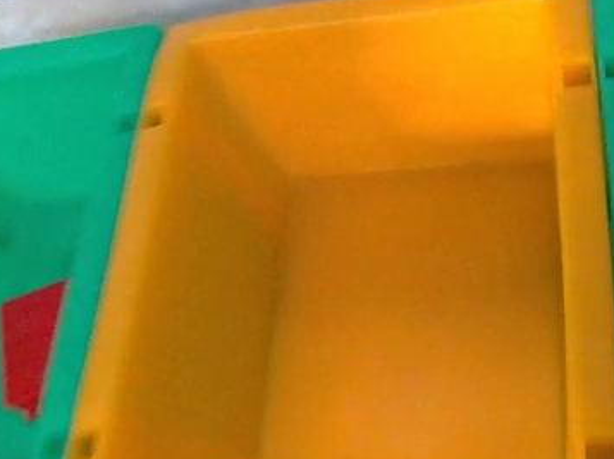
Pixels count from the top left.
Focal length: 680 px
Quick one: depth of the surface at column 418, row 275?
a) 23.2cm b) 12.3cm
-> a)
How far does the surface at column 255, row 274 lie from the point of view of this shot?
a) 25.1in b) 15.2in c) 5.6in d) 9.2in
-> d)
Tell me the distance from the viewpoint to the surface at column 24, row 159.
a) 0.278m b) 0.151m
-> a)
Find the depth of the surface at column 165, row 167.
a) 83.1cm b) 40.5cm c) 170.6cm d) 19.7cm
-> d)
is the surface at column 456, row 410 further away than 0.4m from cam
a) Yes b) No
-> b)
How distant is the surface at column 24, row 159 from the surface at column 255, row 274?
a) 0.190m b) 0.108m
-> b)
